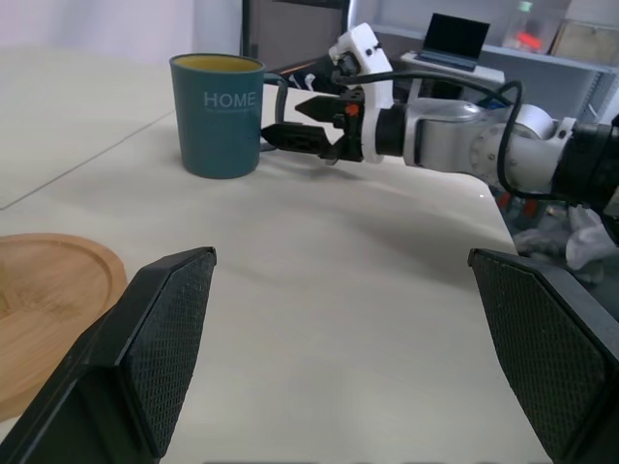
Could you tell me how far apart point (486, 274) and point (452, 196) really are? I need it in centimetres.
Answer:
31 cm
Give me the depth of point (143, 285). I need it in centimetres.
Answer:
7 cm
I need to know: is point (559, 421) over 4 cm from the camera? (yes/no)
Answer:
yes
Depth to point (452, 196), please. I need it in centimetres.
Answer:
39 cm
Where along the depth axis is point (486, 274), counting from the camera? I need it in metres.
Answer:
0.10 m
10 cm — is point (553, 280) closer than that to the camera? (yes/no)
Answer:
yes
